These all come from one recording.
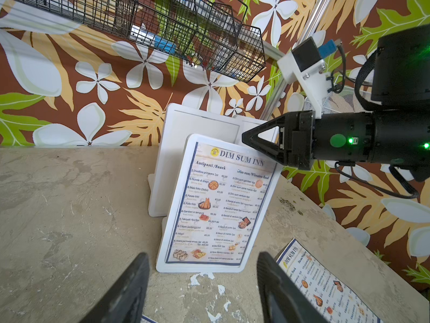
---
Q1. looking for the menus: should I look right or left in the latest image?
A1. right

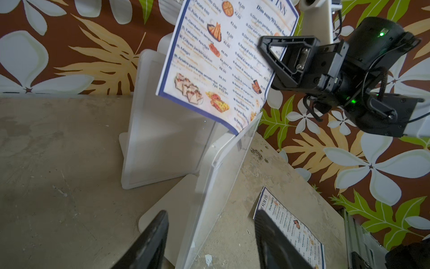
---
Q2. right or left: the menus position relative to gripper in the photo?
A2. right

